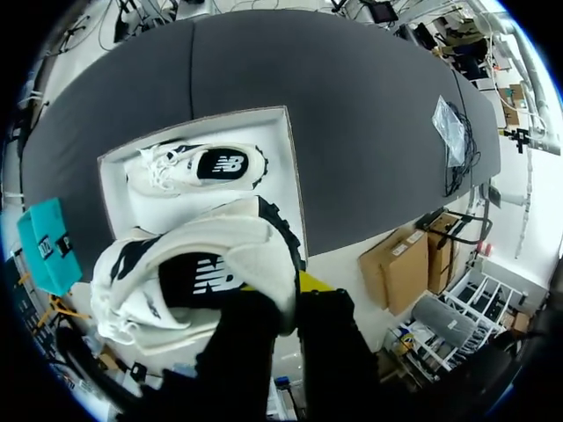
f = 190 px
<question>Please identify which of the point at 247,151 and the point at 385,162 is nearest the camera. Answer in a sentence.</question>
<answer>Out of the point at 247,151 and the point at 385,162, closest to the camera is the point at 247,151.</answer>
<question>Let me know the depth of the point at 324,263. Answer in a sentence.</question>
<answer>From the viewpoint of this photo, the point at 324,263 is 140.1cm away.</answer>
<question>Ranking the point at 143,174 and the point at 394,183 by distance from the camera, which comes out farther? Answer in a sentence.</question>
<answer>Of the point at 143,174 and the point at 394,183, the more distant from the viewpoint is the point at 394,183.</answer>
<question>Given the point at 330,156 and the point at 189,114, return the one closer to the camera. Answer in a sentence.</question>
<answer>Between the point at 330,156 and the point at 189,114, the one that comes first in depth is the point at 189,114.</answer>
